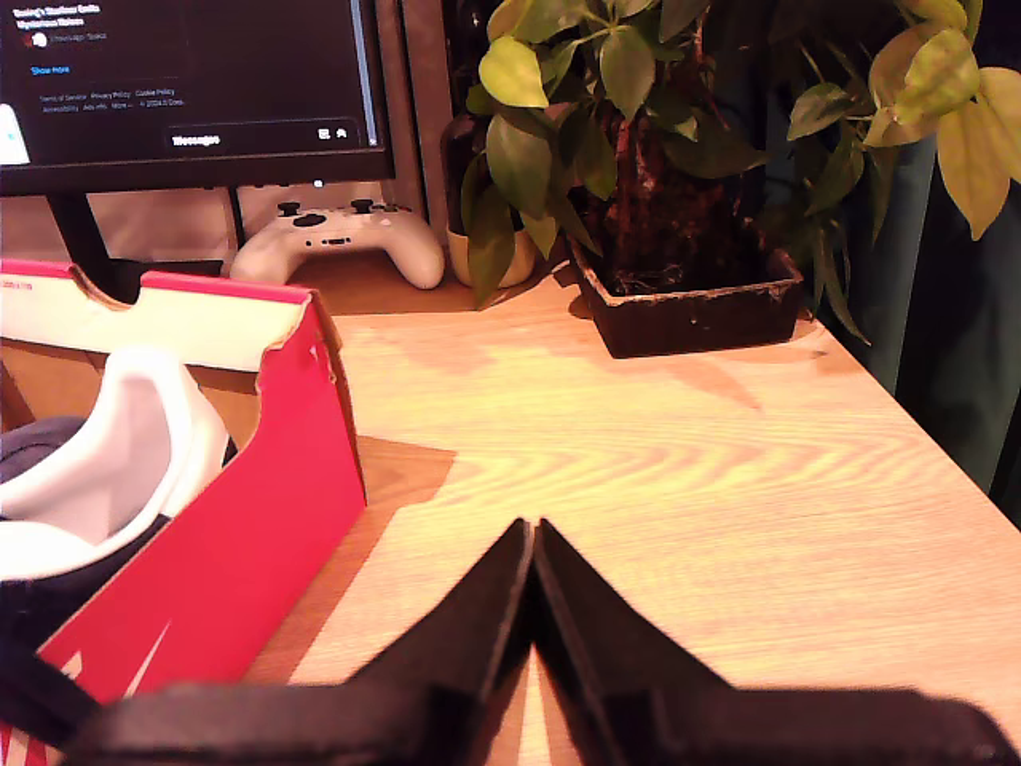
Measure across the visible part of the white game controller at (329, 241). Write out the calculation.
Real size ≈ 14.4 cm
Endpoints: (250, 239), (438, 245)
Size in pixels = √((438 - 250)² + (245 - 239)²) = 188 px
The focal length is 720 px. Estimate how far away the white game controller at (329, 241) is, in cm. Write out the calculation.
Depth = focal length × real size / size in pixels = 720 × 14.4 / 188 = 55.1 cm
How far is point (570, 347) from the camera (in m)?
0.471
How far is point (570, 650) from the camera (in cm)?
8.6
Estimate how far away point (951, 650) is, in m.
0.263
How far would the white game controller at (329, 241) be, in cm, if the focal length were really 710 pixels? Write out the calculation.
Depth = focal length × real size / size in pixels = 710 × 14.4 / 188 = 54.4 cm
